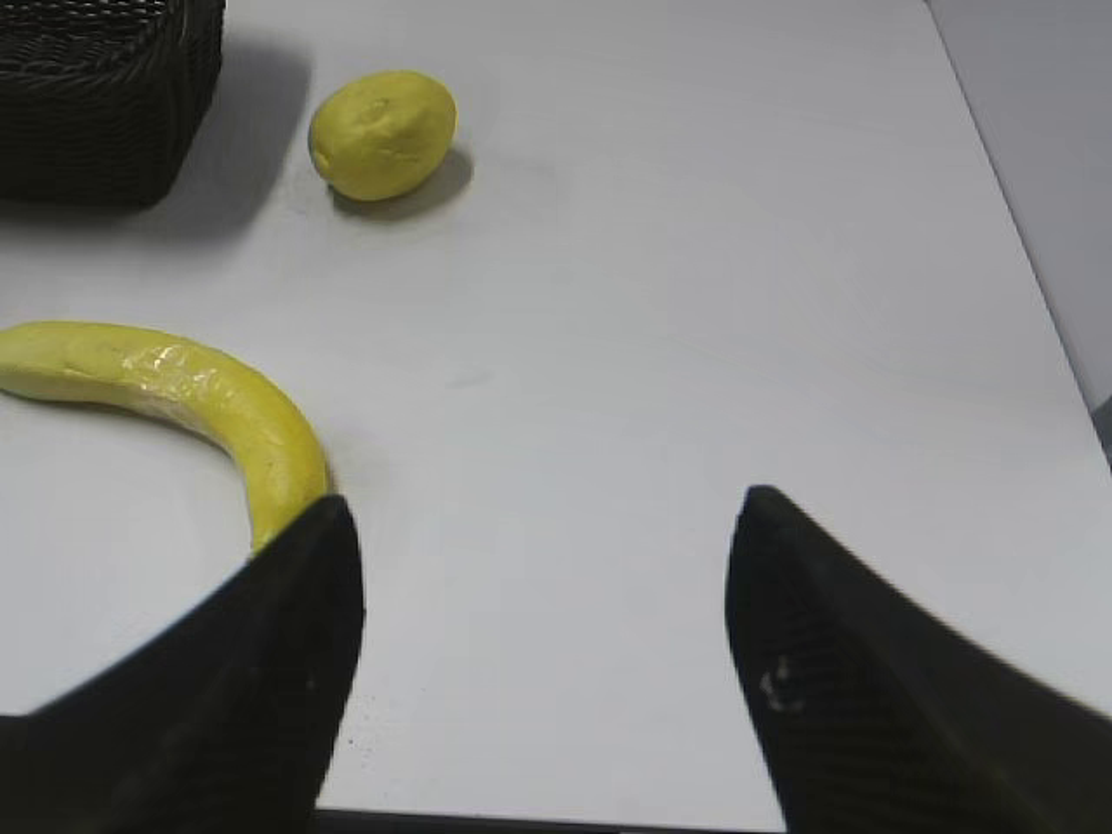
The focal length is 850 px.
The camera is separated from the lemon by 18.5 inches.
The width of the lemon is 3.5 inches.
